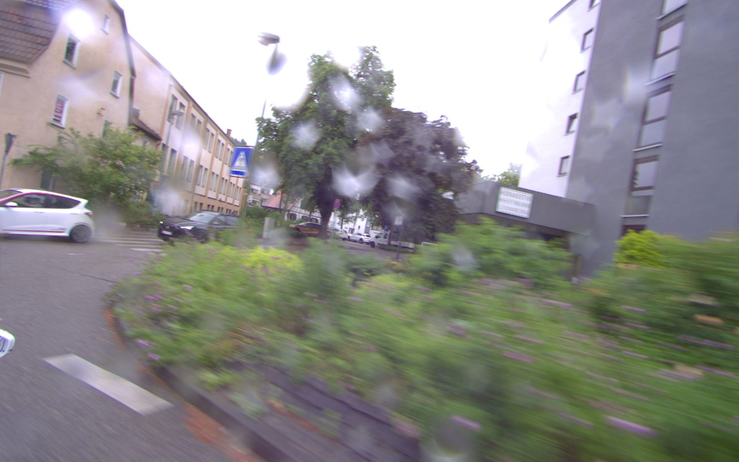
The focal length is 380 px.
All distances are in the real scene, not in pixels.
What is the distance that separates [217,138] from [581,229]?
38.2m

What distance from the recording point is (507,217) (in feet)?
56.3

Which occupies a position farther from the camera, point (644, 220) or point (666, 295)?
point (644, 220)

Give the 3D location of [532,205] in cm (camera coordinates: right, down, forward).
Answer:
(737, -157, 1736)

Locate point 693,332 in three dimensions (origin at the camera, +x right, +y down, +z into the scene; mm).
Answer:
(2579, 699, 3041)

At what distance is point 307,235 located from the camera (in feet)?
115

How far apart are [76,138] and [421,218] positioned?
53.1 feet

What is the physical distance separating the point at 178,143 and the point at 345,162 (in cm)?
1540

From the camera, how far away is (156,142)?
27.6m

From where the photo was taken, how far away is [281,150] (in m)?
30.7

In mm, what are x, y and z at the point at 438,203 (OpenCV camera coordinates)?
(2380, -1309, 13489)

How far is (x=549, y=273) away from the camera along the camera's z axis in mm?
4870

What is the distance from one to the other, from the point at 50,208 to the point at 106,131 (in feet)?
30.6

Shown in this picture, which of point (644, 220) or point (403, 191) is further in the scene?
point (644, 220)

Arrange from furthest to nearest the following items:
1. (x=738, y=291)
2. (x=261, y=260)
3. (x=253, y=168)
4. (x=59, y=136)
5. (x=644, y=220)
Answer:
(x=59, y=136) > (x=644, y=220) > (x=253, y=168) > (x=261, y=260) > (x=738, y=291)

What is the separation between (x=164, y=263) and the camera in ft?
21.7

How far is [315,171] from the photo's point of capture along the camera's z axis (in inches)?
1039

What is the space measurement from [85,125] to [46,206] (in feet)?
34.1

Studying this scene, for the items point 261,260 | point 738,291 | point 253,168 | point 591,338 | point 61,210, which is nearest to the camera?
point 738,291

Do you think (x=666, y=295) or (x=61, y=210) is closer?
(x=666, y=295)

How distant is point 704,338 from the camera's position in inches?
114

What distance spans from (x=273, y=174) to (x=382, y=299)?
27.3m

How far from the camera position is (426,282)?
553 cm
